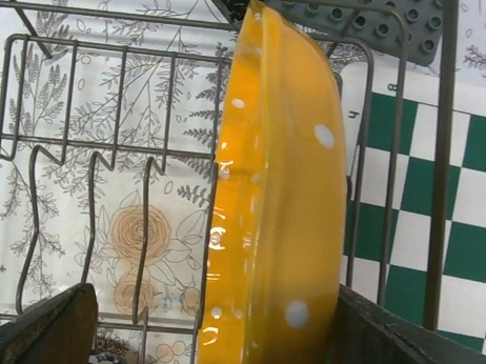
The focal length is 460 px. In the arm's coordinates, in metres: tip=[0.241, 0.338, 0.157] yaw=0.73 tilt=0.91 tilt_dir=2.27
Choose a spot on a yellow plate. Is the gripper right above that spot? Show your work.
Yellow plate: at (278, 220)
Going straight down, the gripper lands at: (200, 272)
Error right in the image ≈ 0.015 m
Error up in the image ≈ 0.020 m
Image right, in the arm's axes = (cos(yaw), sin(yaw)) = (cos(0.73), sin(0.73)) = (0.745, 0.667)
Image up, in the arm's axes = (-sin(yaw), cos(yaw)) = (-0.667, 0.745)
Move = error right · image right + error up · image up = 0.015 · (0.745, 0.667) + 0.020 · (-0.667, 0.745) = (-0.002, 0.025) m
New position = tip + move = (0.241, 0.338) + (-0.002, 0.025) = (0.239, 0.363) m
Distance to move = √((-0.002)² + 0.025²) = 0.025 m
Lined up (within 0.02 m)? 0.025 ≥ 0.02, so no
